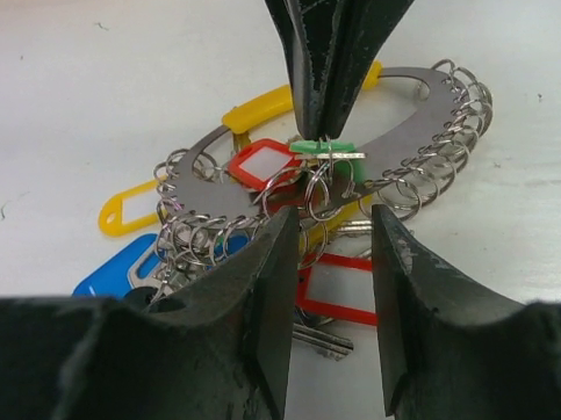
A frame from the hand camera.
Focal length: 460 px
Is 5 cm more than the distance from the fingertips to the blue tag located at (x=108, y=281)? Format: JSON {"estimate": false}
